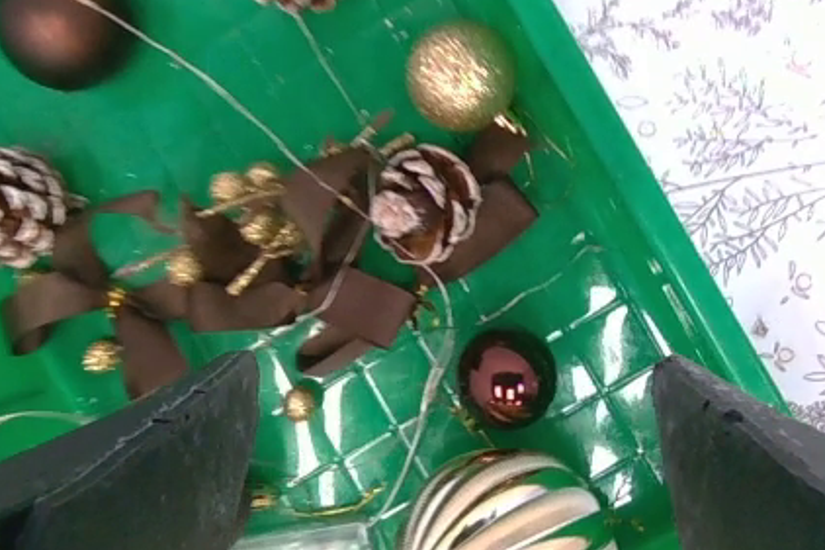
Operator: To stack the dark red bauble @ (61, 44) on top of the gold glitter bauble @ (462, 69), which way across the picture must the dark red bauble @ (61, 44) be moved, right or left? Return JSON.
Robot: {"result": "right"}
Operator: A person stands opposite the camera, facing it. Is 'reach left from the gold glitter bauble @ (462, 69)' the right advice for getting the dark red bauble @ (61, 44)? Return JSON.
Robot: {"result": "no"}
